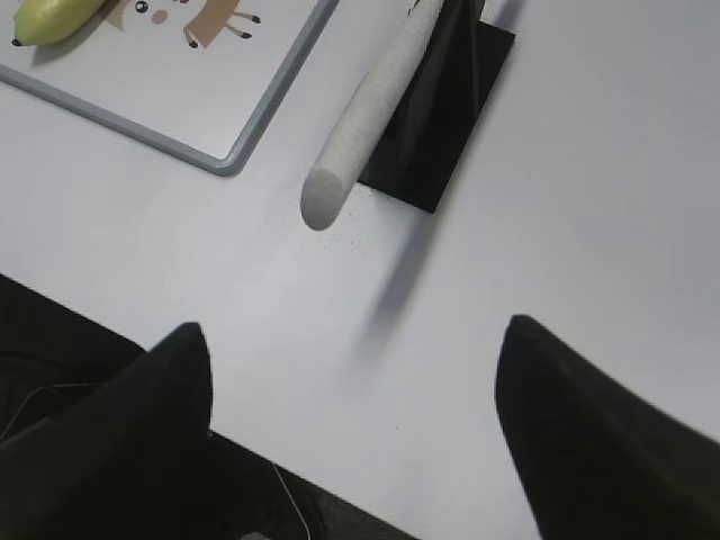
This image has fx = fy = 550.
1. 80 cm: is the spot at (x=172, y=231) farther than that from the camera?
no
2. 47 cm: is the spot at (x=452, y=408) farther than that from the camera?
no
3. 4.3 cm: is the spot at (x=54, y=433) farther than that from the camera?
yes
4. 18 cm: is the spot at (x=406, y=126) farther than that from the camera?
yes
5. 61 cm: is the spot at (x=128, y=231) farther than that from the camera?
no
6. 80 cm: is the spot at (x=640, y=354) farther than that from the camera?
no
